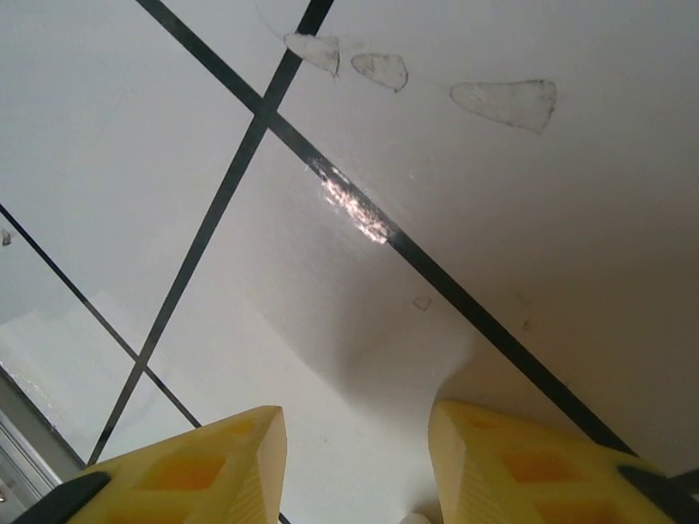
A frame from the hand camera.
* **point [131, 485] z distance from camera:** 60 mm.
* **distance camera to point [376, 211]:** 81 mm.
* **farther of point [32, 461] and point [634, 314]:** Point [32, 461].
